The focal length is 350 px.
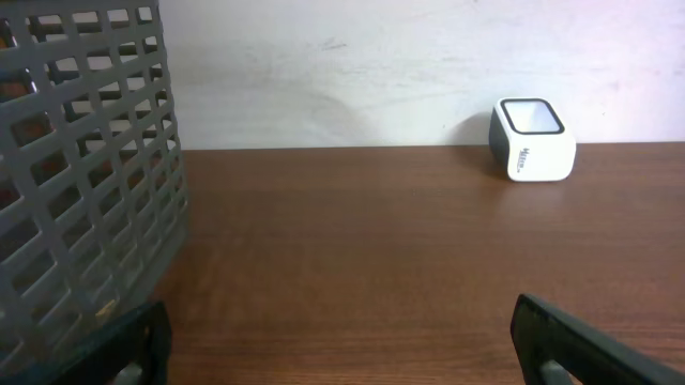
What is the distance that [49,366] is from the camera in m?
0.064

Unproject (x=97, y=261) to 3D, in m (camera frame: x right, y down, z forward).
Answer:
(-0.169, 0.047, 0.237)

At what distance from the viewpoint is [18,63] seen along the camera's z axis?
0.571ft

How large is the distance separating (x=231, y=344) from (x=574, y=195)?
17.91 inches

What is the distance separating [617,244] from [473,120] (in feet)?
0.972

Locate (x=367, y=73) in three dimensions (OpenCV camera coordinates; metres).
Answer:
(0.039, -0.195, 0.564)

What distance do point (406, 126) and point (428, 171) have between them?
4.43 inches

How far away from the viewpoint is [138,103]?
0.279m

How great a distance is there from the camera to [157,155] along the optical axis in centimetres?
31.5

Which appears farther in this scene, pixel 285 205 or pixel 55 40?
pixel 285 205

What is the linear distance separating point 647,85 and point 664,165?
5.32 inches

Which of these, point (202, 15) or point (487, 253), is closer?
point (487, 253)

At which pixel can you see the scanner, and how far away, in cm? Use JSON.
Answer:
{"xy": [532, 140], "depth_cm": 47.1}

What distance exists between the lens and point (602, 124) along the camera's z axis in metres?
0.590

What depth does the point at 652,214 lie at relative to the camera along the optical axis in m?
0.417

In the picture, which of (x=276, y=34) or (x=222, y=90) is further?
(x=222, y=90)

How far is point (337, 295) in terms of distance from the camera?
0.324 metres

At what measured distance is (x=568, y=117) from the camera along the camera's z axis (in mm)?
586
